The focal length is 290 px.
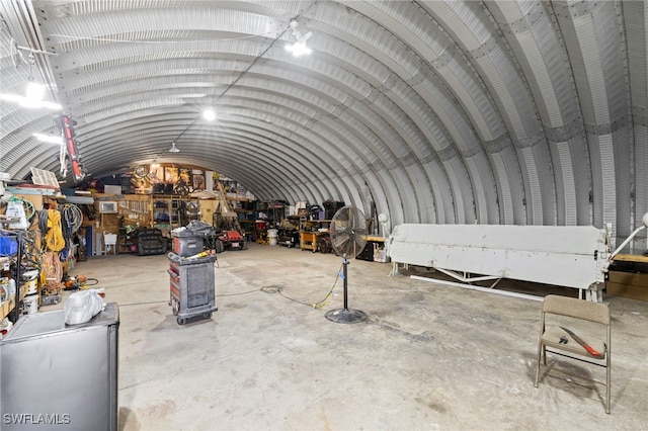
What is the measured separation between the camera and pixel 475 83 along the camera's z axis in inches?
201

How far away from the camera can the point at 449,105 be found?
5.71 m

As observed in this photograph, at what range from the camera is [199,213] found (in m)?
13.1

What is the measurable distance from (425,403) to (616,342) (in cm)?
284

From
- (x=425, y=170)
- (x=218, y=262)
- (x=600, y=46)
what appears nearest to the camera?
(x=600, y=46)

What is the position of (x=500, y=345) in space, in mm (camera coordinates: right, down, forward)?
(2037, 1500, 3312)

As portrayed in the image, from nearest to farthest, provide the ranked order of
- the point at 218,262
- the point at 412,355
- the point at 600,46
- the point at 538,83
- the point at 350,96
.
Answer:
the point at 412,355 → the point at 600,46 → the point at 538,83 → the point at 350,96 → the point at 218,262

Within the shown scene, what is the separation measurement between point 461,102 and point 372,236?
470 cm

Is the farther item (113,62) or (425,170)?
(425,170)

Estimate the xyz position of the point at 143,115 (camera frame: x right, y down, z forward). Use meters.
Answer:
(-4.39, -2.42, 6.97)

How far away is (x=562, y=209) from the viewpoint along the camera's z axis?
5.80m

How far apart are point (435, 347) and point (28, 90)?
5.92 meters

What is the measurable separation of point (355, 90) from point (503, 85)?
8.57 feet

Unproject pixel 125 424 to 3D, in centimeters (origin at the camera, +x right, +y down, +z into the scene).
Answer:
(-144, 151, 208)

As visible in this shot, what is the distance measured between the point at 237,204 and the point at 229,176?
1648 mm

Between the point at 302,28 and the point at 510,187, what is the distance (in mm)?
5317

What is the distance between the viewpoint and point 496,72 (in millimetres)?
4562

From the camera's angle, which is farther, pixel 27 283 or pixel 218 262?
pixel 218 262

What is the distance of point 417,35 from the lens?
14.0ft

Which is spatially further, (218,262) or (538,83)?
(218,262)

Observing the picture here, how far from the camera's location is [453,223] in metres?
7.59

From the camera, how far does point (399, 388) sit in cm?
250

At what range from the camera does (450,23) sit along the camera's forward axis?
398 cm
